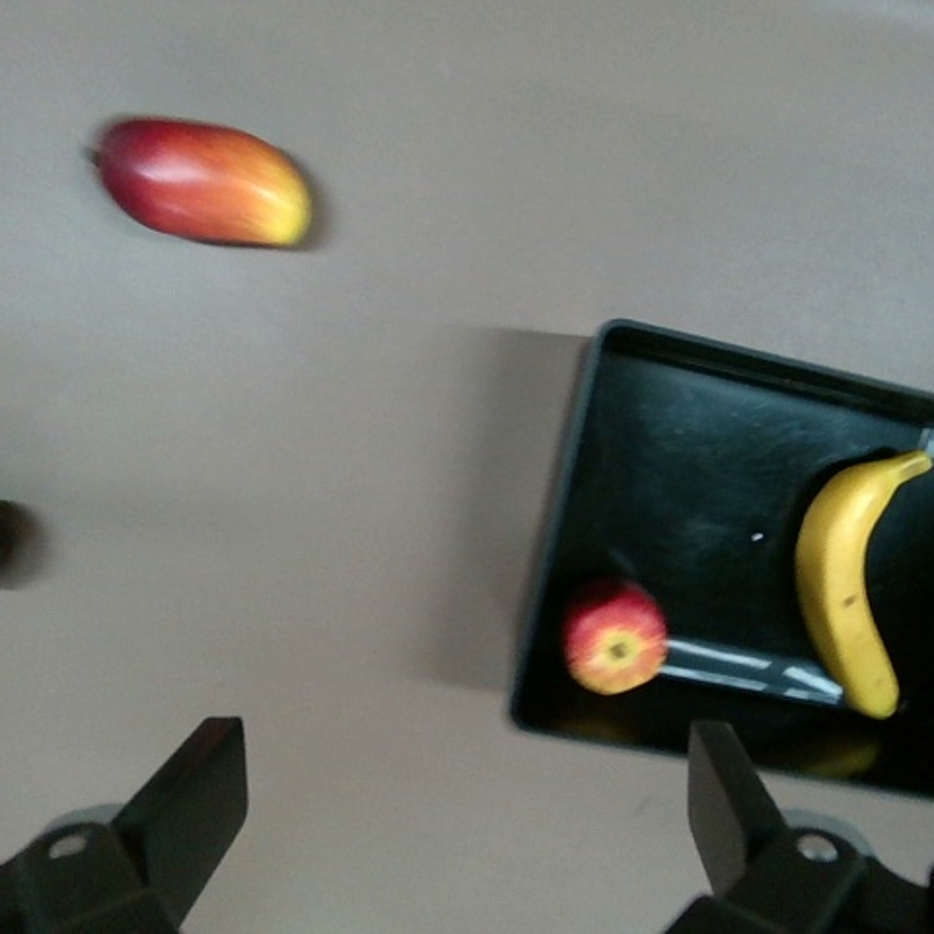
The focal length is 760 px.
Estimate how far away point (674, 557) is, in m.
0.527
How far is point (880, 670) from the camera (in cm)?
51.2
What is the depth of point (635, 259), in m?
0.486
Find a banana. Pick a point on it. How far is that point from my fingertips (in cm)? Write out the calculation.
Where the fingertips would meet: at (466, 760), depth: about 16.4 cm
Banana: at (839, 524), depth: about 49.0 cm
Forward = object depth - fingertip depth = 49.0 - 16.4 = 32.6 cm
Right of the fingertips: about 22.2 cm
Down from the fingertips: about -3.0 cm
Total distance = sqrt(forward^2 + right^2 + down^2) = sqrt(32.6^2 + 22.2^2 + (-3.0)^2) = 39.6 cm
